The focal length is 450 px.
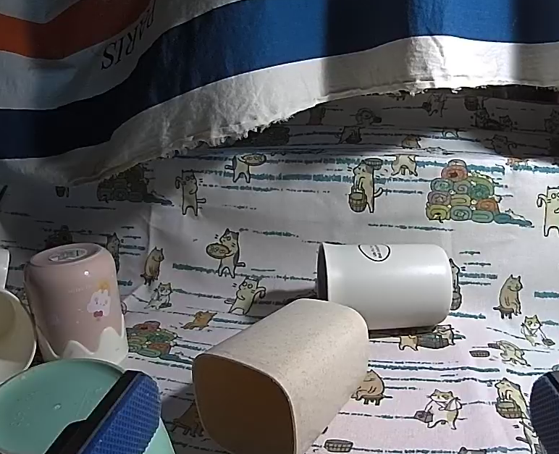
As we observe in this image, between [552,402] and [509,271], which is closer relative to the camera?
[552,402]

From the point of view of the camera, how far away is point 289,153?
467 mm

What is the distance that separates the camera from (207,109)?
0.369m

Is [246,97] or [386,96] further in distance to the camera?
[386,96]

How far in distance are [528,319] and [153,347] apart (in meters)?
0.358

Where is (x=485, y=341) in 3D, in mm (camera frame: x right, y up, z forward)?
(179, -101, 351)

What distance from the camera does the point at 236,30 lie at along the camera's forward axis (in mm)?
348

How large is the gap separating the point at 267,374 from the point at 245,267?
10.94 inches

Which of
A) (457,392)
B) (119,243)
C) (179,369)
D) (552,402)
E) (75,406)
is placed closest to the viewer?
(552,402)

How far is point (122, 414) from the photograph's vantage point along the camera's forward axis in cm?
9.7

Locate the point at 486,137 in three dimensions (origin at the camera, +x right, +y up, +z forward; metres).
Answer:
(0.245, 0.111, 0.487)

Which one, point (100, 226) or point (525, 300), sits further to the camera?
point (100, 226)

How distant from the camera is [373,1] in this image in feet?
1.189

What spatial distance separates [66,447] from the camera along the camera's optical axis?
8.0cm

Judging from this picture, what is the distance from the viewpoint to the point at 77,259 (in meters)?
0.326

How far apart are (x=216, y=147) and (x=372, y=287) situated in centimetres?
25.9

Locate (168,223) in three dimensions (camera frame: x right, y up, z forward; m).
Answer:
(-0.130, 0.005, 0.509)

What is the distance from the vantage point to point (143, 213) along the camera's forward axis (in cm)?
51.8

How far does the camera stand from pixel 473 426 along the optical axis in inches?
9.58

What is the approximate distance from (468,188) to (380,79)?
140 mm

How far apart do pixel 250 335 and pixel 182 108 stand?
0.219 m

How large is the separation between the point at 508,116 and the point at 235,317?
1.402ft

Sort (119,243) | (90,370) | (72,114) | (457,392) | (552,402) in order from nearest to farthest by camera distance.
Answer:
(552,402) → (90,370) → (457,392) → (72,114) → (119,243)
